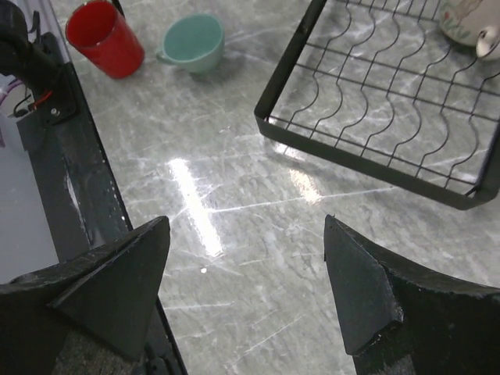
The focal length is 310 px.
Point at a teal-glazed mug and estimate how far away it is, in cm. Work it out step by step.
Location: (191, 46)
Edges: (166, 32), (223, 51)
Size in pixels = sqrt((223 - 166)^2 + (51 - 32)^2) = 60 px
Real size ≈ 9.4 cm
Depth = focal length * real size / size in pixels = 310 * 9.4 / 60 = 48.6 cm
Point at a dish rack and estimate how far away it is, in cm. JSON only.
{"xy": [370, 91], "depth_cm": 44.0}
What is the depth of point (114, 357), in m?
0.09
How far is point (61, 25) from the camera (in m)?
0.59
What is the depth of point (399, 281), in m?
0.07
